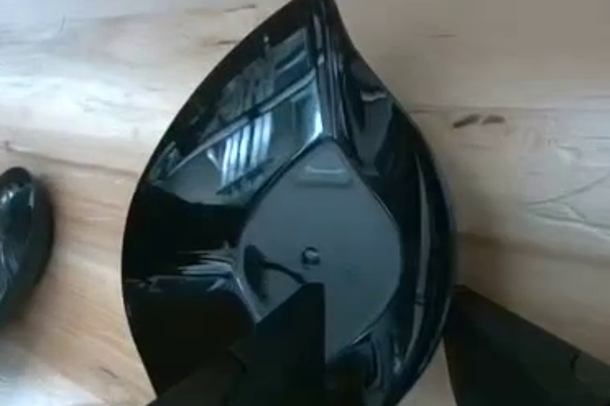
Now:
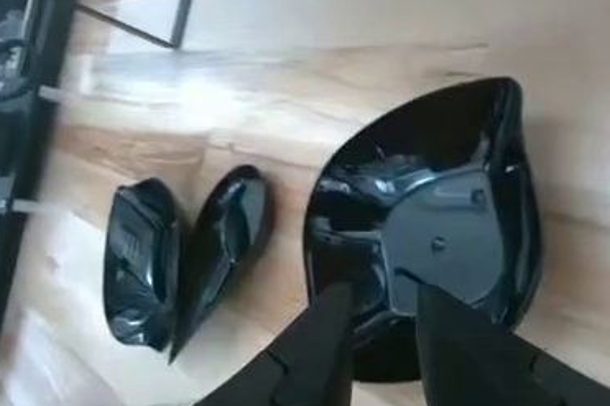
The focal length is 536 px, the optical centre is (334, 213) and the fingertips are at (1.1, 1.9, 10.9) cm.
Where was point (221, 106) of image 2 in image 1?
out of view
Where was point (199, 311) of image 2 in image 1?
out of view
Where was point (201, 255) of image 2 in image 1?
out of view
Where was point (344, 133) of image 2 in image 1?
[125, 121]
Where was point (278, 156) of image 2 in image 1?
[56, 155]
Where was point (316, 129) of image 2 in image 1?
[94, 118]
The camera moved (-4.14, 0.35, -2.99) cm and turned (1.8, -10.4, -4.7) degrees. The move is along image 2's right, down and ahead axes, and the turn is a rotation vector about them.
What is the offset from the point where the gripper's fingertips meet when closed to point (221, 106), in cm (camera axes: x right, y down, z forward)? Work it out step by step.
Same point in image 1: out of view, so can't triangulate
Estimated depth: about 29.7 cm
Right of the camera = (x - centre x) * depth / focal length = (221 - 334) * 29.7 / 536 = -6.3 cm
Down from the camera = (y - centre y) * depth / focal length = (106 - 213) * 29.7 / 536 = -5.9 cm
Offset = (right, down, depth) - fingertips = (-6.3, -5.9, 29.7) - (1.1, 1.9, 10.9) = (-7.4, -7.8, 18.8) cm
Is that point where the fingertips would close? no
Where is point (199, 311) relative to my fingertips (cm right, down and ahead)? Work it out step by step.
Same point in image 1: out of view, so can't triangulate
Estimated depth: about 24.9 cm
Right of the camera = (x - centre x) * depth / focal length = (199 - 334) * 24.9 / 536 = -6.3 cm
Down from the camera = (y - centre y) * depth / focal length = (311 - 213) * 24.9 / 536 = 4.6 cm
Offset = (right, down, depth) - fingertips = (-6.3, 4.6, 24.9) - (1.1, 1.9, 10.9) = (-7.4, 2.7, 14.0) cm
Is that point where the fingertips would close? no
